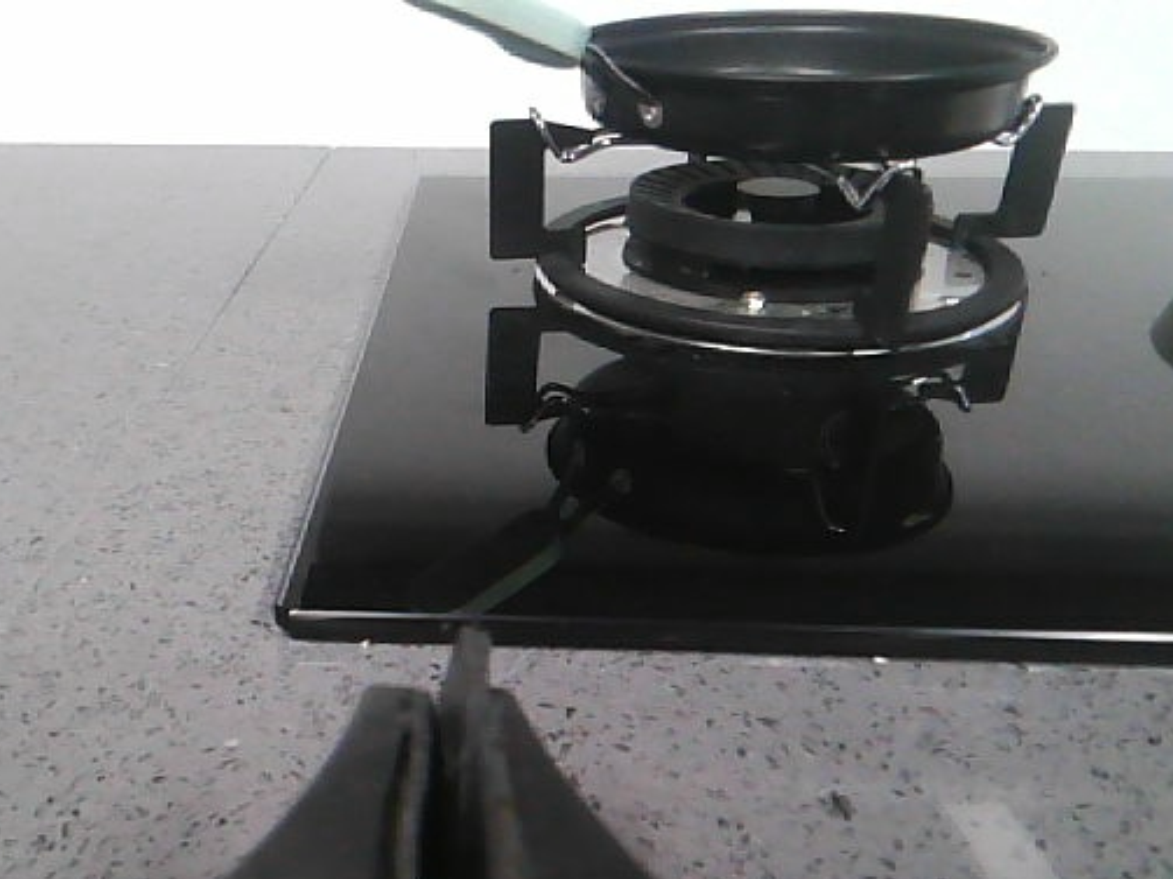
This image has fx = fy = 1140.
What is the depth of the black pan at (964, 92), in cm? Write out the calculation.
True span ≈ 13.3 cm
Edge pixels: (584, 86), (1024, 86)
Span in the image = 1024 - 584 = 440 px
Depth = focal length * true span / span in the image = 1140 * 13.3 / 440 = 34.5 cm
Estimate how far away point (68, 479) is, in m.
0.309
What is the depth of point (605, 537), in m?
0.275
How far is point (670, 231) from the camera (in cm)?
40.4
